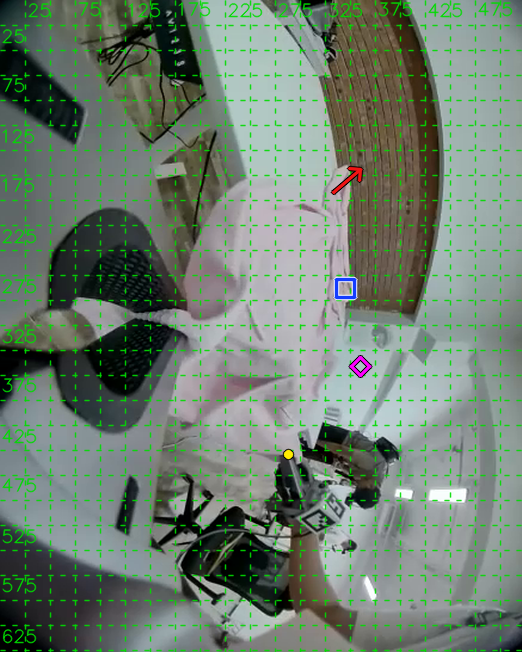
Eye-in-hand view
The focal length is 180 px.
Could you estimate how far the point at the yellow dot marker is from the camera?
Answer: 34.3 centimeters
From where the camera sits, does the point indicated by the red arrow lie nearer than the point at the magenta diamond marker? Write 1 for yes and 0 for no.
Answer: 1
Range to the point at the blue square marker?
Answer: 66.0 centimeters
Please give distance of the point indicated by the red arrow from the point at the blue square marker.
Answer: 111.3 centimeters
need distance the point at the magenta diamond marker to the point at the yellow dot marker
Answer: 269.5 centimeters
